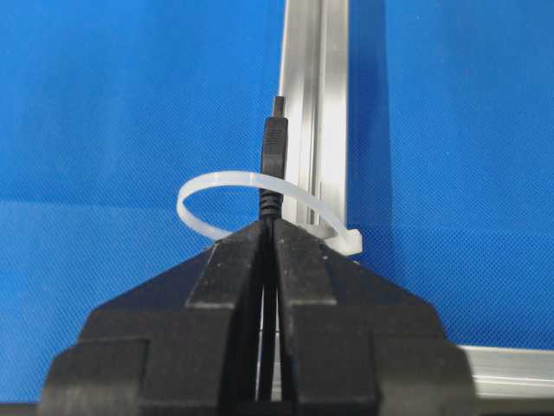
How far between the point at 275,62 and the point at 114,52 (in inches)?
3.19

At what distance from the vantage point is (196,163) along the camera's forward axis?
9.98 inches

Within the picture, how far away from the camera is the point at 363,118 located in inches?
10.44

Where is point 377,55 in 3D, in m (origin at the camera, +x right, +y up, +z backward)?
(0.052, 0.081, -0.283)

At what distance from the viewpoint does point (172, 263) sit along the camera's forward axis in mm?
232

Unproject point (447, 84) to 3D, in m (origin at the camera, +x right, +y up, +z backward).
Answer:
(0.085, 0.064, -0.275)

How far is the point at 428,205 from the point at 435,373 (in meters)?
0.184

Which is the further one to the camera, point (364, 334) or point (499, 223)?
point (499, 223)

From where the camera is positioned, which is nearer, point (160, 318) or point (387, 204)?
point (160, 318)

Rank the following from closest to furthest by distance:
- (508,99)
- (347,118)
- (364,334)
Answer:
(364,334), (347,118), (508,99)

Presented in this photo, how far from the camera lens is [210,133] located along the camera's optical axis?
0.261 metres

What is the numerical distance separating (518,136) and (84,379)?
0.244 m

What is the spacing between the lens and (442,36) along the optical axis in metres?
0.288

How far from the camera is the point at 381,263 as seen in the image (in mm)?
232

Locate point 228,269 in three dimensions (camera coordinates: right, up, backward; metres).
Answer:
(-0.008, -0.010, -0.105)

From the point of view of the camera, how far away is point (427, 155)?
25.6 cm

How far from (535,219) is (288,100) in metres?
0.118

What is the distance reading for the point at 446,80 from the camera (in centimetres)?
27.6

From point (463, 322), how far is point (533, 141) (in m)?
0.097

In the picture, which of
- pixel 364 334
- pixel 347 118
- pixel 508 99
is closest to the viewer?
pixel 364 334

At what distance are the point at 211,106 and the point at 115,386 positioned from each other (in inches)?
8.44

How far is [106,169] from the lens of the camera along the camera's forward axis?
0.252 metres
